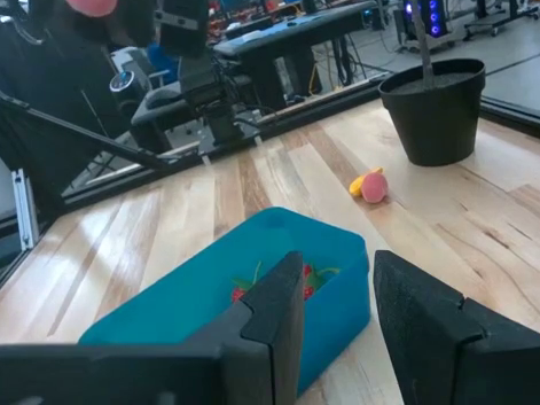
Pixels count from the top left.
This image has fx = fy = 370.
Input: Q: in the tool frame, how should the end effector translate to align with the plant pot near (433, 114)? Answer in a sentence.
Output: The lateral and vertical move bringing the gripper in line with the plant pot near (433, 114) is 13.2 centimeters to the right and 0.0 centimeters up.
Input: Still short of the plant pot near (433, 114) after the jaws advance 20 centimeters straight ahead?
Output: Yes.
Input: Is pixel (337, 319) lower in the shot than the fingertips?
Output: Yes.
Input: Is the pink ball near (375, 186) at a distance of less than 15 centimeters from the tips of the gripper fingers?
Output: No.
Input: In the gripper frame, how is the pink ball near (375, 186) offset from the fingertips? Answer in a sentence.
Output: Move the gripper 6.9 centimeters to the right, 7.7 centimeters down and 30.2 centimeters forward.
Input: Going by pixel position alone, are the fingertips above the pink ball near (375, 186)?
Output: No.
